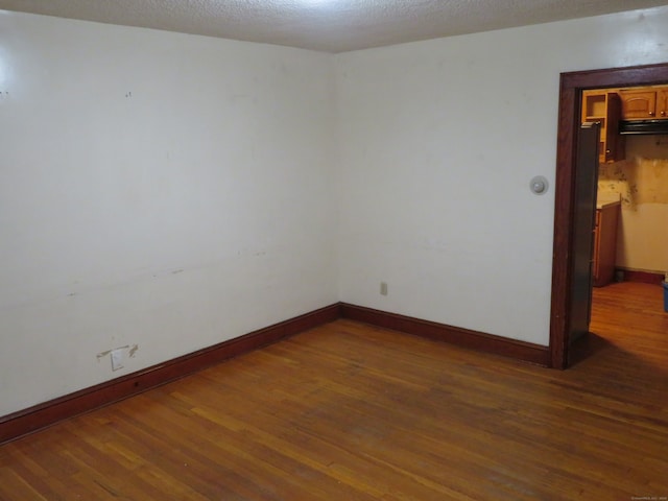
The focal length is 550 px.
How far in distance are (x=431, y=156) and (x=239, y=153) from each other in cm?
146

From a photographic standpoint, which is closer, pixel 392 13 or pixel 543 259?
pixel 392 13

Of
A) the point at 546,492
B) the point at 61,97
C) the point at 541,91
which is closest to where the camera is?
the point at 546,492

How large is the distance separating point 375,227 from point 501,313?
1.28m

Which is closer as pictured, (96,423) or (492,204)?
(96,423)

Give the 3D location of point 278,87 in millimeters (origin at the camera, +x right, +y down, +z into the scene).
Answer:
(-431, -1260, 4277)

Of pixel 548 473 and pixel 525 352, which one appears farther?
pixel 525 352

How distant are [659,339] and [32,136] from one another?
15.2 feet

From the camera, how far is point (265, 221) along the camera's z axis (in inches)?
170

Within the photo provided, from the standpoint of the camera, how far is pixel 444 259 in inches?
171

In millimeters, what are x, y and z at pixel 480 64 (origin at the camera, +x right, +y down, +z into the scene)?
(1035, -1315, 3914)

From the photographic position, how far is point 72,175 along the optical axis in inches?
124

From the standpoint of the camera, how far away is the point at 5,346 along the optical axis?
9.77 ft

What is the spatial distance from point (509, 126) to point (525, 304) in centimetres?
126

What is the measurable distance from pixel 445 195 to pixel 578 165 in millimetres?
957

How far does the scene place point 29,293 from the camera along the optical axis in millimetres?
3043

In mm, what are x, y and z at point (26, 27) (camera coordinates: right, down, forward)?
(-1610, -1168, 2904)

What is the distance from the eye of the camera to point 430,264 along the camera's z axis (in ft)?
14.6

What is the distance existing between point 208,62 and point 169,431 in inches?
94.1

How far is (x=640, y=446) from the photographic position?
2869mm

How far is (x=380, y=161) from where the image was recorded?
15.1 ft

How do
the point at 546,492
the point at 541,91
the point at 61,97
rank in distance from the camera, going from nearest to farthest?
1. the point at 546,492
2. the point at 61,97
3. the point at 541,91

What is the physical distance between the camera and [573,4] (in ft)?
9.93
